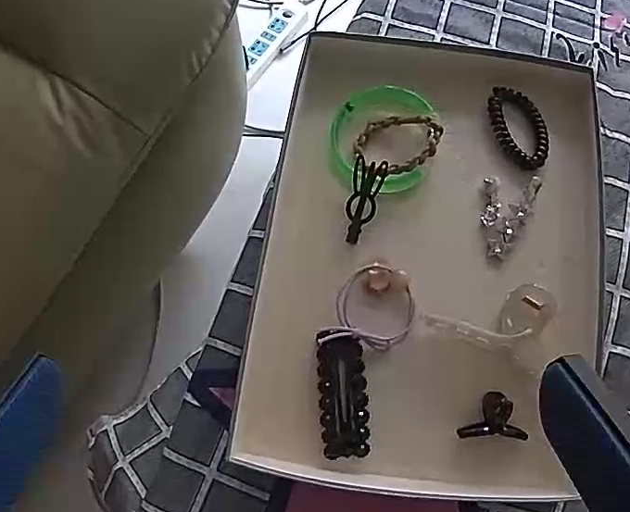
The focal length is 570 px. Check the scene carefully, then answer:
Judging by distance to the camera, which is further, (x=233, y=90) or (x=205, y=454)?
(x=233, y=90)

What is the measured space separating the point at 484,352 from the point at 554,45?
0.813 ft

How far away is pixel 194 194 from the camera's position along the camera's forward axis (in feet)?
2.475

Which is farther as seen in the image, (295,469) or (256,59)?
(256,59)

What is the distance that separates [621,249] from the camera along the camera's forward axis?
0.357m

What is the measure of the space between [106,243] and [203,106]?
197mm

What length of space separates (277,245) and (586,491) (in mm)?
279

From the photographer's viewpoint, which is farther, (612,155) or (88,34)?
(88,34)

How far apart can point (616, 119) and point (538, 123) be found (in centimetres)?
7.4

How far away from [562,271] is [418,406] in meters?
0.130

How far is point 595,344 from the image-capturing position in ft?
1.039

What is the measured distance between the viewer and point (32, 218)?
0.513 metres

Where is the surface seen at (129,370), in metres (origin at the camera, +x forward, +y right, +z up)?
(0.932, -0.314, -0.202)

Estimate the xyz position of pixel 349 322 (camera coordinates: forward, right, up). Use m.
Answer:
(0.354, 0.022, -0.042)

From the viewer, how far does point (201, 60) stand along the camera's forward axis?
56.1 cm

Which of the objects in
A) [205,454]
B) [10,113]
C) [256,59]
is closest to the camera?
[205,454]

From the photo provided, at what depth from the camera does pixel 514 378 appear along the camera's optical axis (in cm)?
33.9

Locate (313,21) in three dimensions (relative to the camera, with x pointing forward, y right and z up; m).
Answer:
(1.080, -0.001, 0.468)

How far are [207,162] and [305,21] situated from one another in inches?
19.97

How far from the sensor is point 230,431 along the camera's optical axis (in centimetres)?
31.5

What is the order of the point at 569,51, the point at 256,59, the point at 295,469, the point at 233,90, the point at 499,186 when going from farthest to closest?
the point at 256,59 > the point at 233,90 > the point at 569,51 > the point at 499,186 > the point at 295,469

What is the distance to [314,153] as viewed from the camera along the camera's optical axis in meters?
0.386

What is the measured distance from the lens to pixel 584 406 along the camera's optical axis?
0.096 meters
